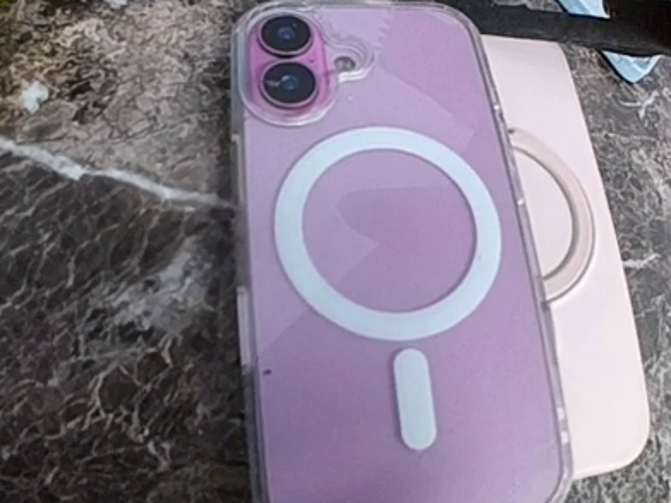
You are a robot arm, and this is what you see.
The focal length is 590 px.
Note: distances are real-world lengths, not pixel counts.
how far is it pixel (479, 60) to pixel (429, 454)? As the crow flies, pixel (479, 60) to pixel (429, 454) is 0.112 m.
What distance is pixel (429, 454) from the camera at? The distance from the camera to pixel (429, 454) comes out to 0.124 m.
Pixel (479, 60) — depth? The z-distance from the camera to pixel (479, 60) is 0.167 m.
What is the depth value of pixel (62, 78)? The distance between the lens and pixel (62, 78) is 0.139 m.
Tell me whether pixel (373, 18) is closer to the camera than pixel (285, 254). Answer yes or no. No.
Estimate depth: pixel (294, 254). The depth of pixel (294, 254) is 0.136 m.
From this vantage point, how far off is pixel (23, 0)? The depth of pixel (23, 0) is 0.141 m.
